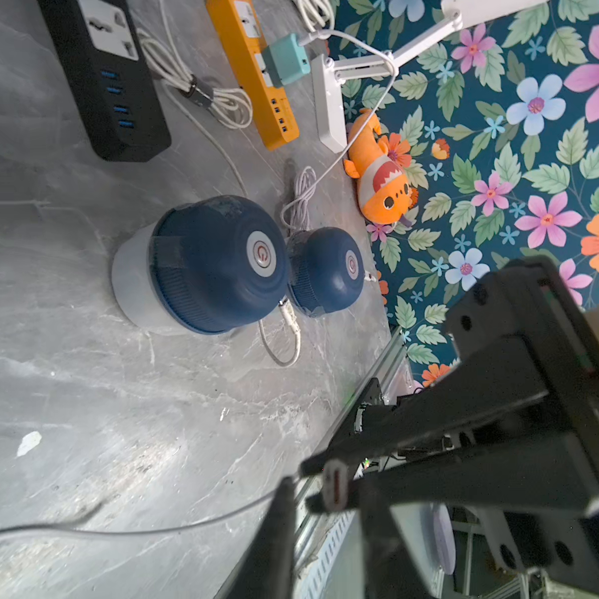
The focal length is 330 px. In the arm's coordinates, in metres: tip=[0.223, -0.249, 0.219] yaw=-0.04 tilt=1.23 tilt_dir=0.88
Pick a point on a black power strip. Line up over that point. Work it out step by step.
Black power strip: pixel (91, 28)
Where the gripper would land: (25, 468)
Gap right in the picture ≈ -0.050 m (measured in the arm's xy plane; from this camera angle, the point appears right of the landing spot)
Gap up in the picture ≈ 0.260 m
Picture right, in the arm's axes = (cos(yaw), sin(yaw)) = (cos(-0.04), sin(-0.04)) = (0.999, -0.040)
Picture up, in the arm's axes = (-sin(yaw), cos(yaw)) = (0.040, 0.999)
Move = gap right × picture right + gap up × picture up = -0.050 × (0.999, -0.040) + 0.260 × (0.040, 0.999) = (-0.040, 0.262) m
Goal = tip + move = (0.223, -0.249) + (-0.040, 0.262) = (0.183, 0.013) m
Distance to move = √((-0.040)² + 0.262²) = 0.265 m
Lined up already (within 0.02 m)? 0.265 ≥ 0.02, so no
